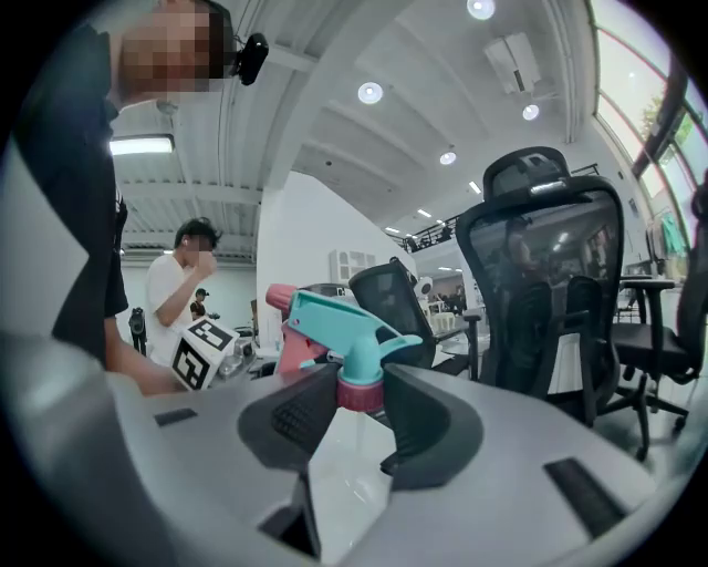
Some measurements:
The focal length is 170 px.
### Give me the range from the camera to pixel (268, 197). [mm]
1797 mm

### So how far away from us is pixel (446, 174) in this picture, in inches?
177.8 in

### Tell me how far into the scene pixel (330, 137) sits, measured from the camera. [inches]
126.0 in

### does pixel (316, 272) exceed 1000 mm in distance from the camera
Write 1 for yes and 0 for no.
1

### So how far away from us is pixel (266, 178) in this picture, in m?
1.816 m

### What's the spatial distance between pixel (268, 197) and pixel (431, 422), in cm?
238.0 cm

